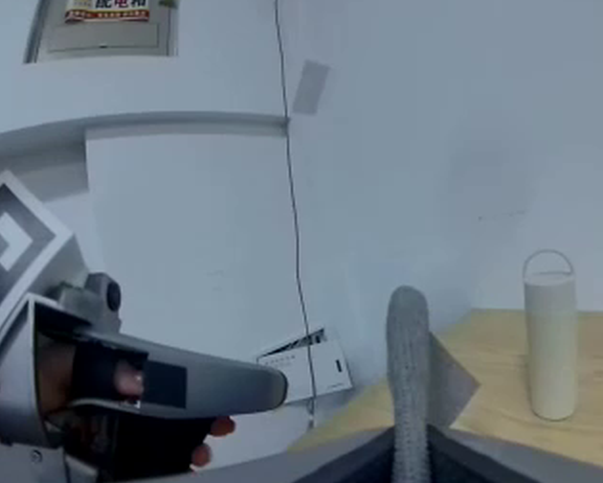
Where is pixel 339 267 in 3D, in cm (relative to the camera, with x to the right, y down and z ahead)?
(13.7, 9.4, 106.9)

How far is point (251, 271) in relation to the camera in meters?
1.006

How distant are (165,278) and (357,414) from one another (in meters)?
0.701

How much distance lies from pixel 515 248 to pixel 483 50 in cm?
49.1

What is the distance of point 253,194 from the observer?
3.412 ft

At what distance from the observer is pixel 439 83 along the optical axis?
25.94 inches

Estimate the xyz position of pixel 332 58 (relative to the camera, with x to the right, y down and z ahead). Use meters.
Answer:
(0.070, -0.657, 0.992)

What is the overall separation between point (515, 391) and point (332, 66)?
3.670 ft

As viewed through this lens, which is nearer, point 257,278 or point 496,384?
point 496,384

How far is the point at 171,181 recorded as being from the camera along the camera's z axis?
917 millimetres

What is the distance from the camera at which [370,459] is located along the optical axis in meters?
0.068

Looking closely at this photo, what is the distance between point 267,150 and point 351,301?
2.061ft

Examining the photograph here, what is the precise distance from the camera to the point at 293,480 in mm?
62

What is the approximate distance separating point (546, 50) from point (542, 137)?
7.77 inches

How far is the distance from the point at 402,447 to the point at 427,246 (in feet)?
2.495

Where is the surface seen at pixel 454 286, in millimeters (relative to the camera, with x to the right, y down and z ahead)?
(411, 118, 702)

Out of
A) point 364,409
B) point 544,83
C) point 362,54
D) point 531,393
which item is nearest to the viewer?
point 531,393

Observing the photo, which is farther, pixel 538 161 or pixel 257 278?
pixel 257 278

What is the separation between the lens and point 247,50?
101.4cm

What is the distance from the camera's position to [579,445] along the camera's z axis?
15.5 centimetres

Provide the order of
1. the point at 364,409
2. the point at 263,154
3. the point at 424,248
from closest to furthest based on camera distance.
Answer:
the point at 364,409 < the point at 424,248 < the point at 263,154

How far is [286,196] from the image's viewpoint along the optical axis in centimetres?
110.0

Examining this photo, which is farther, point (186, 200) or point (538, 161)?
point (186, 200)
